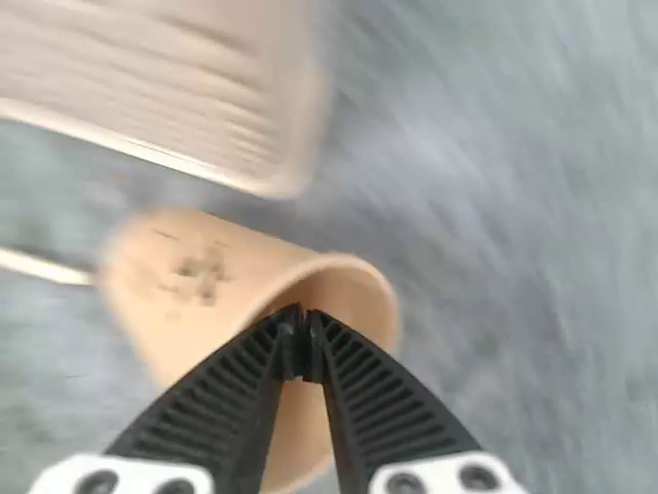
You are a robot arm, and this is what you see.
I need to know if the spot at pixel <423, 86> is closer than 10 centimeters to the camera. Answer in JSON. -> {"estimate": false}
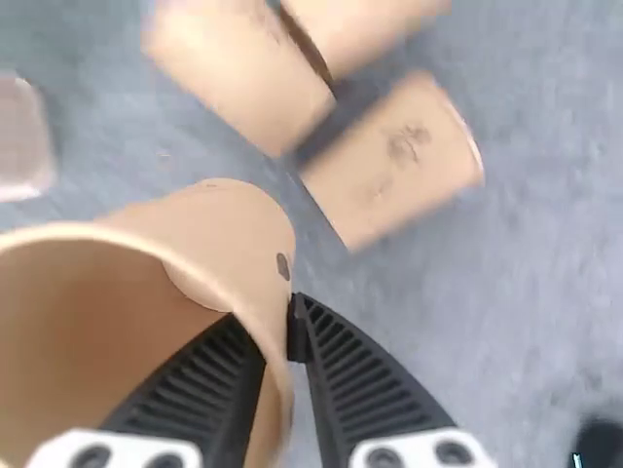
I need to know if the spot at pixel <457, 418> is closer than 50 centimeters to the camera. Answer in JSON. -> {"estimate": true}
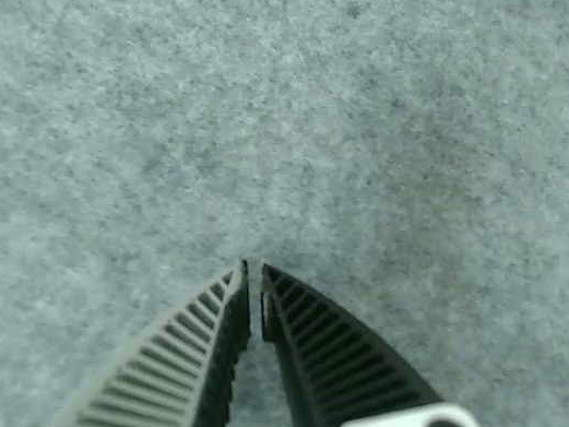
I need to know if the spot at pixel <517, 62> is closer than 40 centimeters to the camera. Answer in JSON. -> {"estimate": true}
